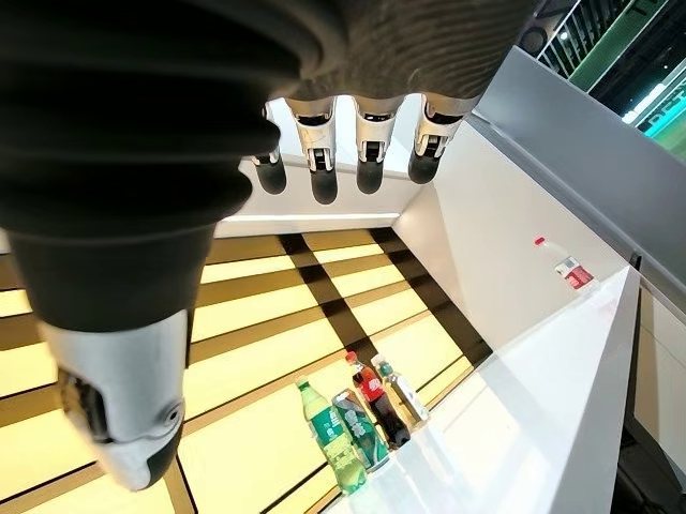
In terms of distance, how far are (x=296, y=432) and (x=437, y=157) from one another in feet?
2.211

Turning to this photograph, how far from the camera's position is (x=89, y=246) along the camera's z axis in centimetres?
5.2

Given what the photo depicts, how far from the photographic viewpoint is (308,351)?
2.822 ft

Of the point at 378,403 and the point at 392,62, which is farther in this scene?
the point at 378,403

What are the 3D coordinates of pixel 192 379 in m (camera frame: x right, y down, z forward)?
(-0.272, 0.215, 0.687)

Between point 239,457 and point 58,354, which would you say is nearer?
point 58,354

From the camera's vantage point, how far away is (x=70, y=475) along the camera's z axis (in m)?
0.496

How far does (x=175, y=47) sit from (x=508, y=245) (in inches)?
48.96

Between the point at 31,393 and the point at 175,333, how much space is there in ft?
2.195

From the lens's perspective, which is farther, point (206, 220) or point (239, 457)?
point (239, 457)

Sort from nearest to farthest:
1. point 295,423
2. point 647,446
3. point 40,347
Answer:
1. point 647,446
2. point 40,347
3. point 295,423

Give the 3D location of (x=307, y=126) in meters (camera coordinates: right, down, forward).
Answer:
(-0.008, -0.061, 0.141)

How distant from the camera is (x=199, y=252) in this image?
2.53 inches

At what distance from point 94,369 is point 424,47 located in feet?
0.315

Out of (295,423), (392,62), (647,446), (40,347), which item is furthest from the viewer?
(295,423)

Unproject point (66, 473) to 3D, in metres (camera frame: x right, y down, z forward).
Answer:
(-0.382, 0.296, 0.496)

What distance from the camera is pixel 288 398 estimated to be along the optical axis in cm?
74.8

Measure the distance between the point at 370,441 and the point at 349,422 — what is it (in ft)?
0.161

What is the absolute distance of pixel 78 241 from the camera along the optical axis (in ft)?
0.167

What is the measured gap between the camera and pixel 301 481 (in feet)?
2.113

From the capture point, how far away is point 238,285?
902 millimetres

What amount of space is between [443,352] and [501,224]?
473 mm

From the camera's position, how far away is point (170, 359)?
69 millimetres
